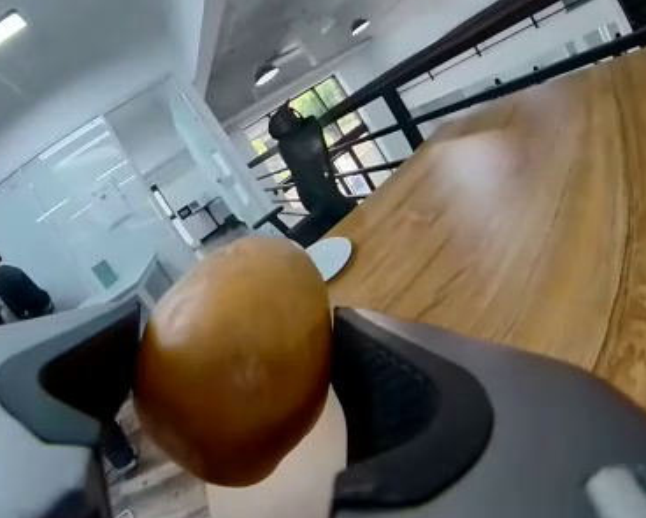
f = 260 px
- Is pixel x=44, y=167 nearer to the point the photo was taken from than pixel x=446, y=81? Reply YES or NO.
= YES
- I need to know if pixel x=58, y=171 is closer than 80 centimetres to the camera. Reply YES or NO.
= NO
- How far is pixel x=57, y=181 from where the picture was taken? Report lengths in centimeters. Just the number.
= 172
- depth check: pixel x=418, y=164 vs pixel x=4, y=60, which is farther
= pixel x=4, y=60
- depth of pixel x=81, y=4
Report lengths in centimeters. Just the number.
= 103
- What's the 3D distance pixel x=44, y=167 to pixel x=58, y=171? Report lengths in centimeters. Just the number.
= 18
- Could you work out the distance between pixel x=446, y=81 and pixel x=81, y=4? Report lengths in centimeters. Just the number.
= 687
